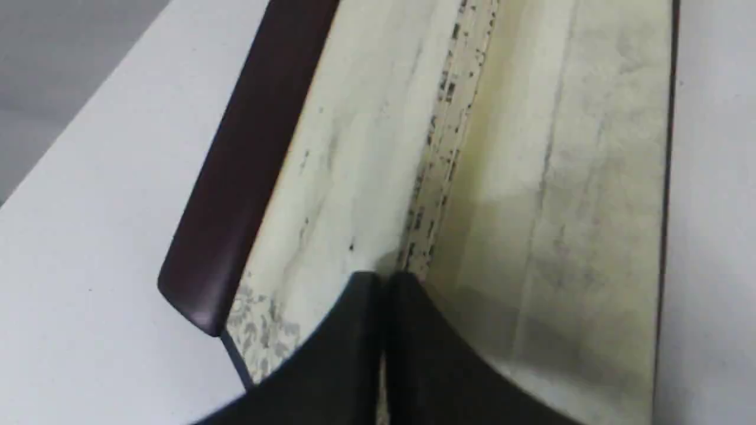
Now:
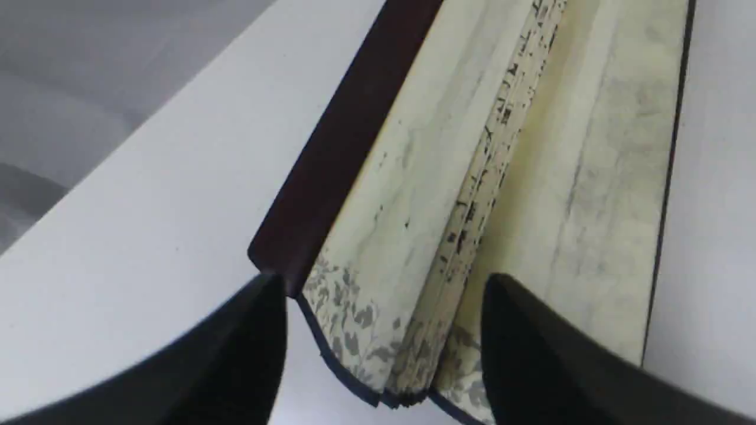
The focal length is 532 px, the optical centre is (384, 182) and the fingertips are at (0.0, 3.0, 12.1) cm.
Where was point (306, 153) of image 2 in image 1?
[213, 154]
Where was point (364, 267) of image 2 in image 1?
[292, 297]
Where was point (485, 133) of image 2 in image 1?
[432, 119]
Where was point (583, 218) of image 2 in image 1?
[561, 213]
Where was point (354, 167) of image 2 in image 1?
[272, 171]
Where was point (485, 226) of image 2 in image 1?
[435, 232]
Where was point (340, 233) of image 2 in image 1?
[263, 253]
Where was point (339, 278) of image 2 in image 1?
[265, 312]
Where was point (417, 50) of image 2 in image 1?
[330, 23]
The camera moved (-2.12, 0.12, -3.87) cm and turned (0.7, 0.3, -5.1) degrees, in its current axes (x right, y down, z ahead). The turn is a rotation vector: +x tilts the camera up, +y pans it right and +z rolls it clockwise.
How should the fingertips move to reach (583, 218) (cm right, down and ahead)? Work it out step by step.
Match in image 1: (561, 213)
Lens distortion: small
Without the rotation = (561, 213) rotated by (-0.7, -0.3, 5.1) degrees = (554, 235)
Disparity in x = 554 - 583 = -29 px
Pixels from centre = 554 - 384 = 170 px
Depth = (focal length · move right - pixels from centre · move ahead) / disparity = (532 · (-2.12) - 170 · (-3.87)) / (-29) = (-1127.84 - (-657.9)) / (-29) = -469.94 / (-29) = 16.2 cm
Right of the camera = (x - centre x) · depth / focal length = (583 - 384) · 16.2 / 532 = 6.1 cm
Down from the camera = (y - centre y) · depth / focal length = (218 - 182) · 16.2 / 532 = 1.1 cm
From the fingertips = (right, down, depth) - fingertips = (6.1, 1.1, 16.2) - (0.0, 3.0, 12.1) = (6.1, -1.9, 4.1) cm
Between the fingers? no
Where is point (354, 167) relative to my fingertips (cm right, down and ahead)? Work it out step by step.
Match in image 1: (272, 171)
Lens distortion: small
Without the rotation = (272, 171) rotated by (-0.7, -0.3, 5.1) degrees = (270, 167)
Disparity in x = 270 - 354 = -84 px
Pixels from centre = 270 - 384 = -114 px
Depth = (focal length · move right - pixels from centre · move ahead) / disparity = (532 · (-2.12) - (-114) · (-3.87)) / (-84) = (-1127.84 - 441.18) / (-84) = -1569.02 / (-84) = 18.7 cm
Right of the camera = (x - centre x) · depth / focal length = (354 - 384) · 18.7 / 532 = -1.1 cm
Down from the camera = (y - centre y) · depth / focal length = (167 - 182) · 18.7 / 532 = -0.5 cm
From the fingertips = (right, down, depth) - fingertips = (-1.1, -0.5, 18.7) - (0.0, 3.0, 12.1) = (-1.1, -3.5, 6.6) cm
Between the fingers? no
